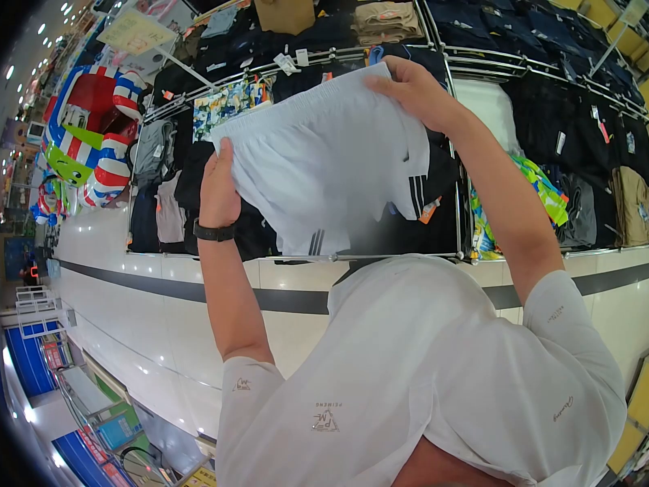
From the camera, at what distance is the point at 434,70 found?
625 mm

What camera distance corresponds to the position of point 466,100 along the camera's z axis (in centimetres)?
75.2

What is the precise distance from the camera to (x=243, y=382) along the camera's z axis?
0.29 meters

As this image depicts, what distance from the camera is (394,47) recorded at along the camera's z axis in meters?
0.62

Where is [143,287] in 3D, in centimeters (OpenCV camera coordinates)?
(-152.6, 36.8, 167.1)

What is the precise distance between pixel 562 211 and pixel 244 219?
102.2 cm

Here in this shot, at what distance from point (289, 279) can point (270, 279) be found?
0.15m

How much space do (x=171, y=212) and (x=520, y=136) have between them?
1.49m

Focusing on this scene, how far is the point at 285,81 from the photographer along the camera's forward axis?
79.2 centimetres

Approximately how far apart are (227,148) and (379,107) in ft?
0.70

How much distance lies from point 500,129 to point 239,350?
1.08m

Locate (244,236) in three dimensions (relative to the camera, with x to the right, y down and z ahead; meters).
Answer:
(-0.258, -0.022, 0.774)

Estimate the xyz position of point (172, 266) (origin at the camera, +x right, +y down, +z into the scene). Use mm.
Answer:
(-1501, 235, 2118)

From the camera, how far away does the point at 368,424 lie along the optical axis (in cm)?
18.2

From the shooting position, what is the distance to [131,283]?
163.6 centimetres

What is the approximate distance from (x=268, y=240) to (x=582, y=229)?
1141 millimetres

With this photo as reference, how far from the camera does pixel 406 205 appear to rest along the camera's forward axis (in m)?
0.51

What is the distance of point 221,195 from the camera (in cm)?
31.4
